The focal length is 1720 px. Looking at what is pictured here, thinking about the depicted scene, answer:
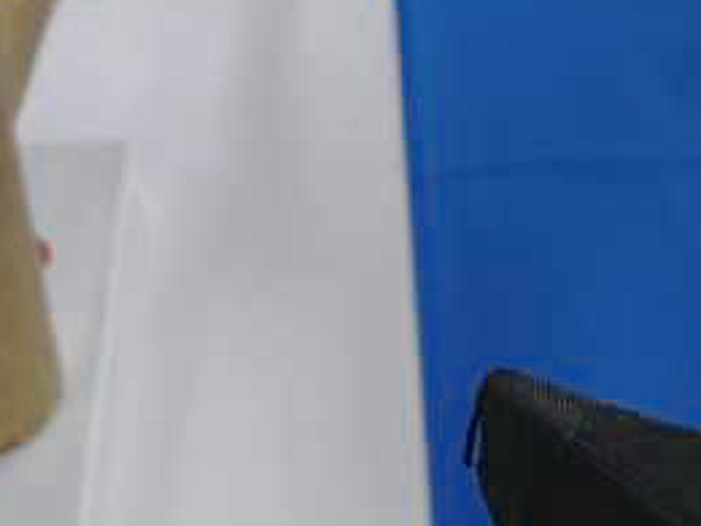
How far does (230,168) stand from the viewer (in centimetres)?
52.0

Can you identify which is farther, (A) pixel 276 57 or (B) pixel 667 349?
(A) pixel 276 57

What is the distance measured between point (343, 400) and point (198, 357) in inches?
1.67

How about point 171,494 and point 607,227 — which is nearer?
point 171,494

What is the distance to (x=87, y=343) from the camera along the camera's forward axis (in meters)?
0.443

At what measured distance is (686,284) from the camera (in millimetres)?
485

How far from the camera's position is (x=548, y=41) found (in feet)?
1.856

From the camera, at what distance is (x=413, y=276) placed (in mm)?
486

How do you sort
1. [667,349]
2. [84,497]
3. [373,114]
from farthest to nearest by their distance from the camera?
[373,114] → [667,349] → [84,497]

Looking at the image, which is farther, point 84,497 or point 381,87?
point 381,87

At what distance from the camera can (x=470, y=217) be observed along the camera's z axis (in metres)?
0.507

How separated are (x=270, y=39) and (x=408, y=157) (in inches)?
2.84

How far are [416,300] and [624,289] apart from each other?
0.057m

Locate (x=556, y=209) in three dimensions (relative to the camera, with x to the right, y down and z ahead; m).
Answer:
(0.059, -0.015, 0.508)

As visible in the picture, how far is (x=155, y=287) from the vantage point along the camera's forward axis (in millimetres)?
484

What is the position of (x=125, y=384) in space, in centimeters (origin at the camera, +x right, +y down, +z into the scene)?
(-6.0, 3.2, 45.5)

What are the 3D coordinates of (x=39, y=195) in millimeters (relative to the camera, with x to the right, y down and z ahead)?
(-89, -19, 486)

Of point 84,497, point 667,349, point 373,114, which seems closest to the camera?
point 84,497

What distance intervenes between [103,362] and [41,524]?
55 millimetres

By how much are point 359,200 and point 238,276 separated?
46 mm

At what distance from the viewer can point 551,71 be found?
555 mm

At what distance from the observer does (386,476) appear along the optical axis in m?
0.433

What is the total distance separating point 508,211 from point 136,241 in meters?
0.108
